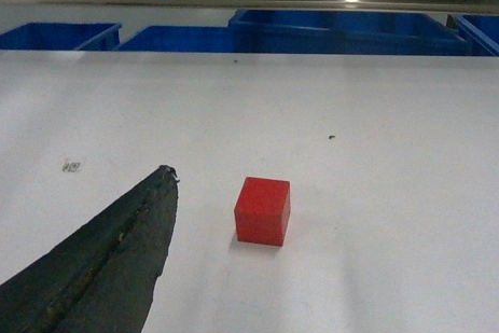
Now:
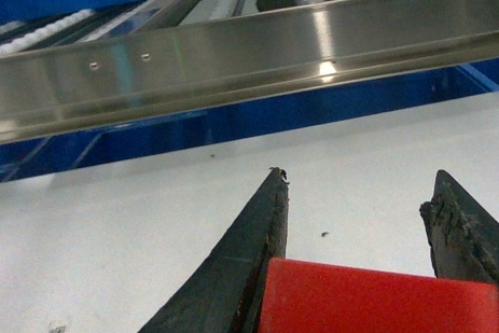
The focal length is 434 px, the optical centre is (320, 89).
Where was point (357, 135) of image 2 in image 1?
[377, 68]
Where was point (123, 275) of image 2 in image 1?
[138, 135]
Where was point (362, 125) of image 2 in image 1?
[384, 61]
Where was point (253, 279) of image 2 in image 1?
on the gripper
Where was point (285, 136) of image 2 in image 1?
[308, 57]
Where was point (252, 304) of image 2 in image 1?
on the gripper
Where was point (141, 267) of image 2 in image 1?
[156, 133]
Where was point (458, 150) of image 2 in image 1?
[474, 95]
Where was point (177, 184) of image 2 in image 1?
[199, 77]
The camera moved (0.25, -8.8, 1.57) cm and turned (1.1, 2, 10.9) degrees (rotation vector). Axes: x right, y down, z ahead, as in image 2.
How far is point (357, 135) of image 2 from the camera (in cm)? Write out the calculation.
Match in image 1: (377, 68)
Lens distortion: small
Corrected for the turn = (377, 68) rotated by (-1.1, -2, -10.9) degrees = (358, 67)
Parallax in y = 67 - 135 = -68 px
Pixels from centre = 67 - 89 = -22 px
Depth = (focal length * move down - pixels from centre * move ahead) / parallax = (434 * (-8.8) - (-22) * 1.57) / (-68) = (-3819.2 - (-34.54)) / (-68) = -3784.66 / (-68) = 55.7 cm
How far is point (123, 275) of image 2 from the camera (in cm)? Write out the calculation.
Match in image 1: (138, 135)
Lens distortion: small
Corrected for the turn = (138, 135) rotated by (-1.1, -2, -10.9) degrees = (133, 180)
Parallax in y = 180 - 275 = -95 px
Pixels from centre = 180 - 89 = 91 px
Depth = (focal length * move down - pixels from centre * move ahead) / parallax = (434 * (-8.8) - 91 * 1.57) / (-95) = (-3819.2 - 142.87) / (-95) = -3962.07 / (-95) = 41.7 cm
